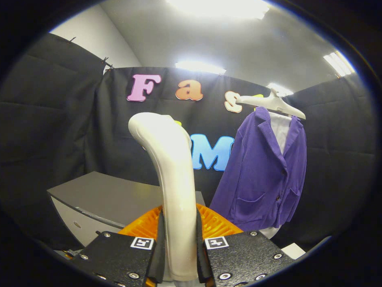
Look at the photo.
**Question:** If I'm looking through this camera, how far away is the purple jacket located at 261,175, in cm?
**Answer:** roughly 42.6 cm

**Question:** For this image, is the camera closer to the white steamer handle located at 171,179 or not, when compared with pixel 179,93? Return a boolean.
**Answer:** true

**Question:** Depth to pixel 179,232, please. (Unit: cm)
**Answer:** roughly 8.6 cm

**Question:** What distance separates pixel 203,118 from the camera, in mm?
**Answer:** roughly 1038 mm

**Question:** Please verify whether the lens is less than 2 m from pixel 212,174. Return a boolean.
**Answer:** true

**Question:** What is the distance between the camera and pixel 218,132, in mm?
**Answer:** roughly 1033 mm

